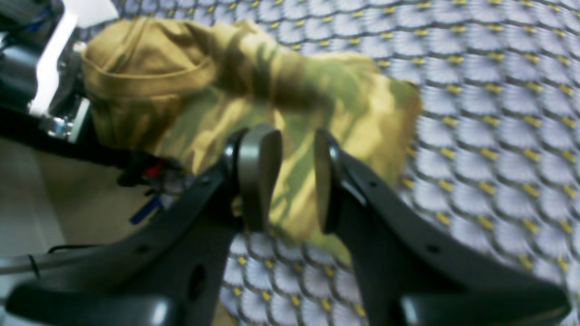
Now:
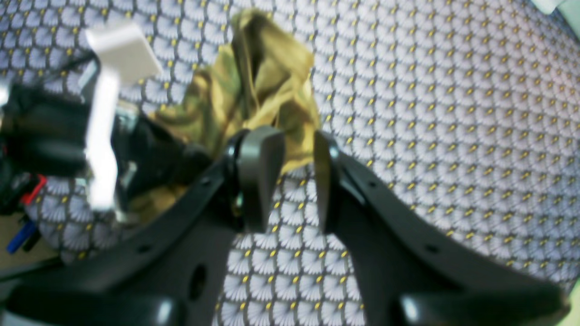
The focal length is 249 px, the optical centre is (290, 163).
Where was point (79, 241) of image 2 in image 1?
hidden
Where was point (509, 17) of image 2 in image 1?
out of view
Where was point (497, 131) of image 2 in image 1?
out of view
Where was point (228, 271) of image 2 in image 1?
[339, 264]
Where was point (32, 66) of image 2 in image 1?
hidden
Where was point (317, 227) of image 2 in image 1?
[472, 215]
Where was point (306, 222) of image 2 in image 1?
[452, 207]
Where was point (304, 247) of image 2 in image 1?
hidden
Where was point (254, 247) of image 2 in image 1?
hidden
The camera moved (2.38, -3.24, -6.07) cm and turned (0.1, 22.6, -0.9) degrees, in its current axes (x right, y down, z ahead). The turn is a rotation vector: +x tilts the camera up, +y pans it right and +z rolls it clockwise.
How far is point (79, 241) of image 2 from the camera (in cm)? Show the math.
Match in image 1: hidden, so can't triangulate
Depth by eye ≈ 25.3 cm
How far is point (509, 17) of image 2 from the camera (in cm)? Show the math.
Match in image 1: out of view, so can't triangulate
Depth by eye ≈ 37.7 cm
